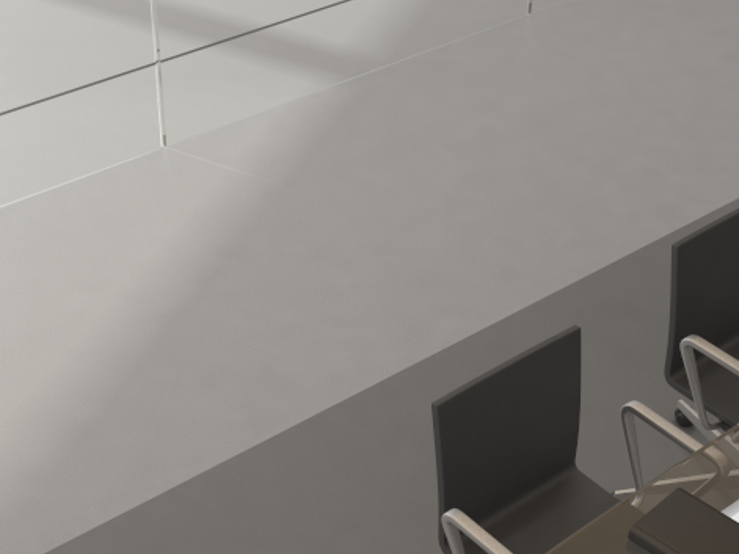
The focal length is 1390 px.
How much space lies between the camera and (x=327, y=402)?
158 inches

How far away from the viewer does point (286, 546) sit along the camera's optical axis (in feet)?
11.6

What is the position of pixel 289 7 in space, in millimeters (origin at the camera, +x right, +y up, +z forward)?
(-298, 1000, 5206)

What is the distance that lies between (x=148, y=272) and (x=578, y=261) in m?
1.41

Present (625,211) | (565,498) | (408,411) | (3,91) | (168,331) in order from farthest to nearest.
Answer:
(625,211) → (3,91) → (168,331) → (408,411) → (565,498)

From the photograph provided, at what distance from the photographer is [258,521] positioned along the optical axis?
11.8 feet

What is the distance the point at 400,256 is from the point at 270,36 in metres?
1.13

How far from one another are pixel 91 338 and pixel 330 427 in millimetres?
830

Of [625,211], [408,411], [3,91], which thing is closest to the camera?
[408,411]

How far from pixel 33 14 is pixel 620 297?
2094 millimetres

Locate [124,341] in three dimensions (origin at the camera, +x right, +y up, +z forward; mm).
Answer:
(-743, -196, 4207)

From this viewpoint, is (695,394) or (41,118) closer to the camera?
(695,394)

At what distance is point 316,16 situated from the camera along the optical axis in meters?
5.32

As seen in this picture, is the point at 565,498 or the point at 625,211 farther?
the point at 625,211

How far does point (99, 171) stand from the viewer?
4.99 meters

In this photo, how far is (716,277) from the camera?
11.2ft

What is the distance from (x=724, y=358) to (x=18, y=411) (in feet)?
6.46

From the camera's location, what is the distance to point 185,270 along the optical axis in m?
4.51

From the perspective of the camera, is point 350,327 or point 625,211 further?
point 625,211

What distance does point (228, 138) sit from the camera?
5.20 meters

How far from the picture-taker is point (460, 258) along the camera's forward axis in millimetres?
4615

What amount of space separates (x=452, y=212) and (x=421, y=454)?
1.24 meters

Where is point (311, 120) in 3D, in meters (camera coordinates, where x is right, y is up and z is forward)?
(-0.22, 0.60, 5.33)
